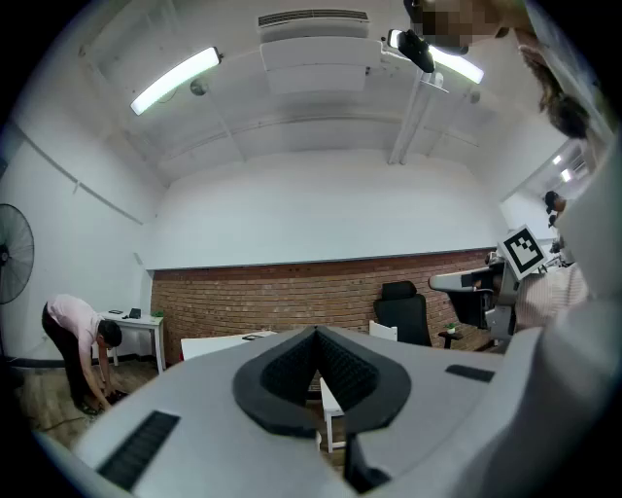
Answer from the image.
Operator: Depth estimate for the spot at (363,286), please. [m] Answer in a sentence.
Robot: Along the camera's viewing axis, the spot at (363,286) is 1.43 m out.
Operator: How far away from the viewer does the spot at (295,130) sit in m? Answer in a sentence.
Robot: The camera is separated from the spot at (295,130) by 1.63 m.
Operator: Give me the range from the camera to the spot at (267,122). [m] Answer in a sentence.
Robot: The camera's distance to the spot at (267,122) comes out to 1.50 m.
Operator: Please identify which of the spot at (294,257) and the spot at (202,192) is nearest the camera. Answer in a sentence.
Robot: Weighing the spot at (294,257) against the spot at (202,192) for camera distance, the nearer is the spot at (294,257).
Operator: At what distance from the camera does the spot at (287,286) appear in m? Answer in a sentence.
Robot: Seen from the camera, the spot at (287,286) lies at a depth of 1.49 m.
Operator: What's the z-distance of the spot at (270,241) from the camera in m? Answer in a sentence.
Robot: The scene depth at the spot at (270,241) is 1.50 m.
Operator: Report the point-to-point distance between the spot at (287,286) and the spot at (202,192). [m] Answer in a sentence.
Robot: The spot at (202,192) lies at a distance from the spot at (287,286) of about 1.91 m.
